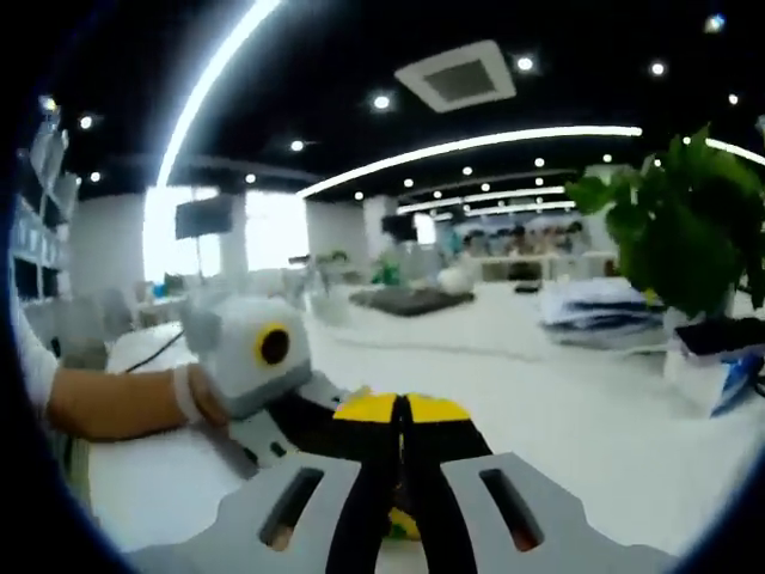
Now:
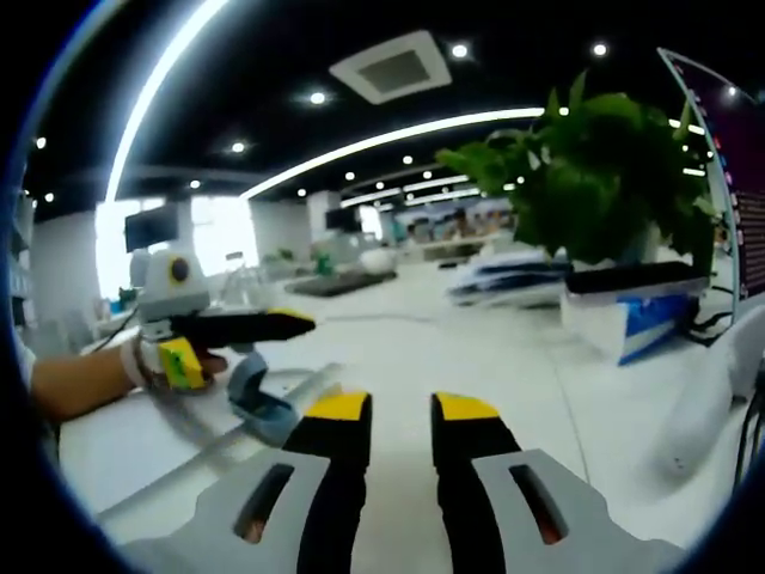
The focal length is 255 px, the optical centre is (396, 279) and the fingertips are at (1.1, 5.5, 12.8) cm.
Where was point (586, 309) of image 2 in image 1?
[701, 368]
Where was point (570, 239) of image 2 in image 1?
[682, 293]
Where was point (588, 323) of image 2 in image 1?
[687, 375]
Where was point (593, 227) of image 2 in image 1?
[703, 286]
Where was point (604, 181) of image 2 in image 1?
[713, 239]
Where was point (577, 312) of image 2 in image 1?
[691, 370]
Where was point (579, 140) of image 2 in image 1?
[686, 191]
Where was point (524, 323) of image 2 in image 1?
[626, 370]
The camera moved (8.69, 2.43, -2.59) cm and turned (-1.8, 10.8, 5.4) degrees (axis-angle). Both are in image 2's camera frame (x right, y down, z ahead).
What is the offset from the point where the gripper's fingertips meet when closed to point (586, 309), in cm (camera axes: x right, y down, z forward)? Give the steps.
Match in image 1: (701, 368)
Lens distortion: too large to triangulate
Depth by eye ≈ 15.3 cm
Right of the camera ≈ 14.4 cm
Down from the camera ≈ 2.2 cm
From the fingertips = (right, down, depth) − fingertips = (14.4, 2.2, 15.3) − (1.1, 5.5, 12.8) = (13.3, -3.3, 2.5) cm
Between the fingers? no
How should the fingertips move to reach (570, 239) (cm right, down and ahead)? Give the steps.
Match in image 1: (682, 293)
Lens distortion: too large to triangulate
Depth by eye ≈ 20.0 cm
Right of the camera ≈ 16.7 cm
Down from the camera ≈ -3.8 cm
From the fingertips = (right, down, depth) − fingertips = (16.7, -3.8, 20.0) − (1.1, 5.5, 12.8) = (15.6, -9.3, 7.2) cm
Between the fingers? no
